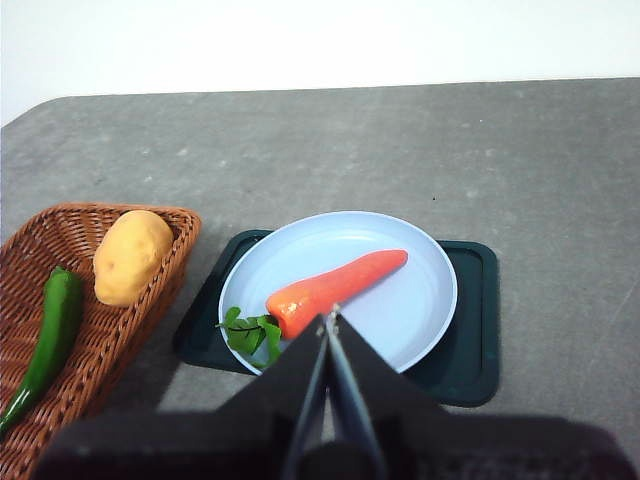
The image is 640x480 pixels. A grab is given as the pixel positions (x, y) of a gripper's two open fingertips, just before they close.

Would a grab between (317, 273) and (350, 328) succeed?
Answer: Yes

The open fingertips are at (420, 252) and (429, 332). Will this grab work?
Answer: No

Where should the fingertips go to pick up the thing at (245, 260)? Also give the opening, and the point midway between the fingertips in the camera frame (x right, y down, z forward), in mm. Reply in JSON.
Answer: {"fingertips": [[337, 264], [337, 333]], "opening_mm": 75, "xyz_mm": [8, 49, 385]}

